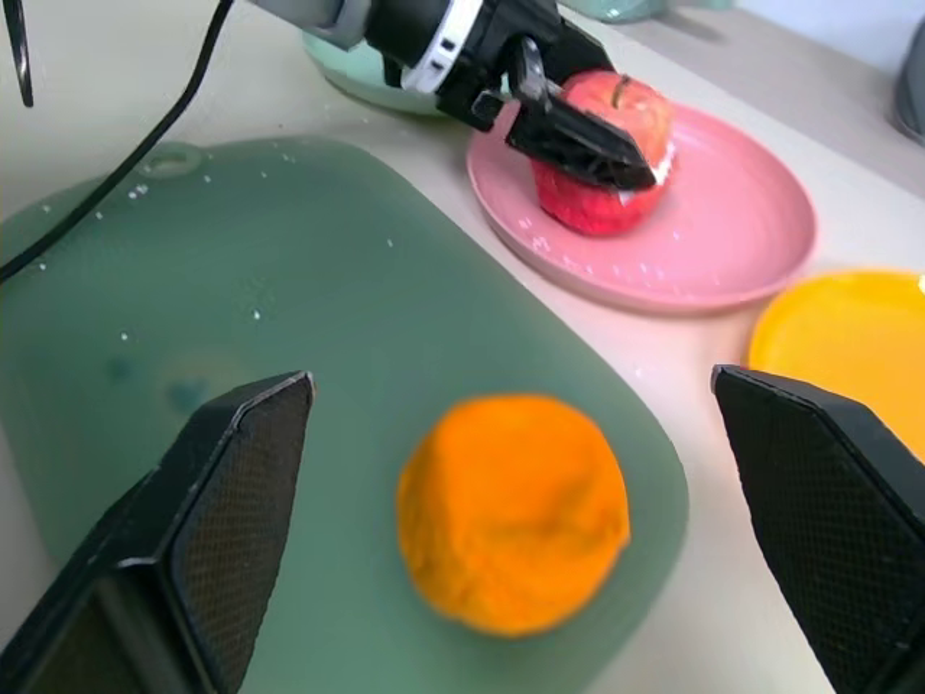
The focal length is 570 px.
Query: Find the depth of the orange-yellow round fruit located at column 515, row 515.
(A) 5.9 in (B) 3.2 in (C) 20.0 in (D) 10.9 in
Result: (A) 5.9 in
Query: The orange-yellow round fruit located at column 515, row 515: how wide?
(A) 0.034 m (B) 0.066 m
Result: (B) 0.066 m
